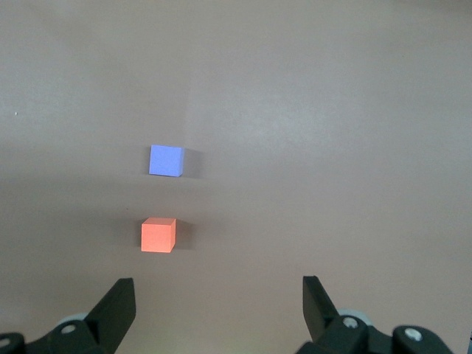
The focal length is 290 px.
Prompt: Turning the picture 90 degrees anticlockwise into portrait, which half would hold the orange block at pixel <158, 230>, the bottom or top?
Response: bottom

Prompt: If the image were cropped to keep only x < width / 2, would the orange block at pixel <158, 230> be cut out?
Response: no

